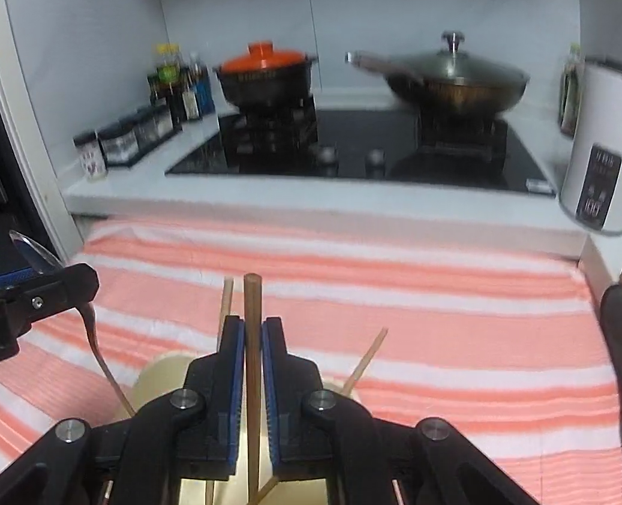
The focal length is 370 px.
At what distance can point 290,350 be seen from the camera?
0.409m

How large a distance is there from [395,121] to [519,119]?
0.372 metres

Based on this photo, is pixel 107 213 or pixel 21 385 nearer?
pixel 21 385

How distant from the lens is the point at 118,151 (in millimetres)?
756

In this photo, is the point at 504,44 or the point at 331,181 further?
the point at 504,44

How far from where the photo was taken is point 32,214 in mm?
696

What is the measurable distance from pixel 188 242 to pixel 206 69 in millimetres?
731

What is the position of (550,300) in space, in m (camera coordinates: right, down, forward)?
(0.332, 0.070, 0.428)

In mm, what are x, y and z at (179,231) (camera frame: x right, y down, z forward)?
(-220, -35, 596)

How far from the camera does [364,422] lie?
74 millimetres

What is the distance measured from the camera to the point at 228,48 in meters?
1.017

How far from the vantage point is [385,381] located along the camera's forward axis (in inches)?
14.57

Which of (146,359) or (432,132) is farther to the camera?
(432,132)

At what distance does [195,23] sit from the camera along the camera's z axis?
3.199 ft

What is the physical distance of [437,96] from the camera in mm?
596

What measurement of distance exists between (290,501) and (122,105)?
1.000 meters

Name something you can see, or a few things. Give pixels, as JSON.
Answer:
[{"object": "single dark wooden chopstick", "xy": [252, 312]}]

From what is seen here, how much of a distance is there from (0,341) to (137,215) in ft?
2.026
